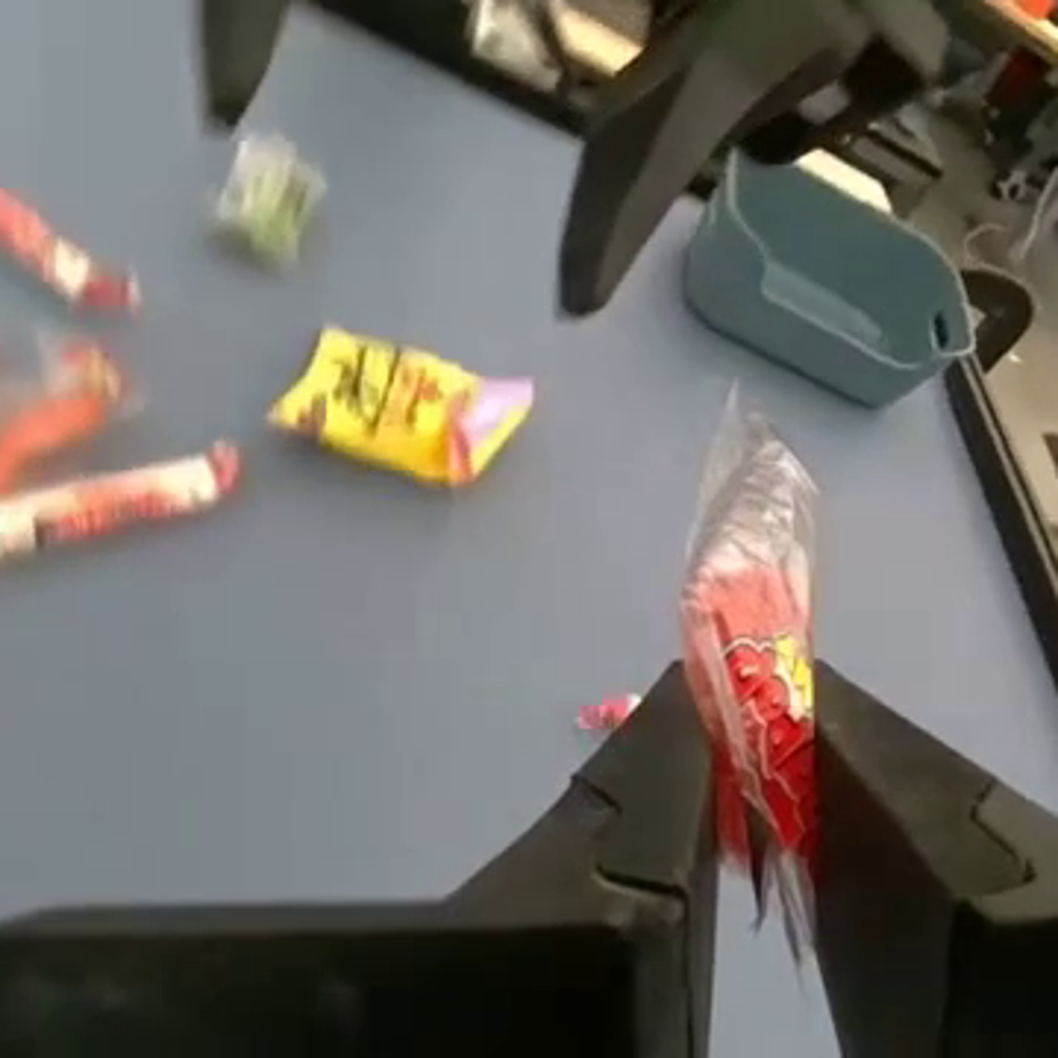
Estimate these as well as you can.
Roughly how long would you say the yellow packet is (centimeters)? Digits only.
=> 7.1
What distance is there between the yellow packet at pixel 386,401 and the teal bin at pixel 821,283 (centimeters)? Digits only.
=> 32.2
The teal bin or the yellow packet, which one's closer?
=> yellow packet
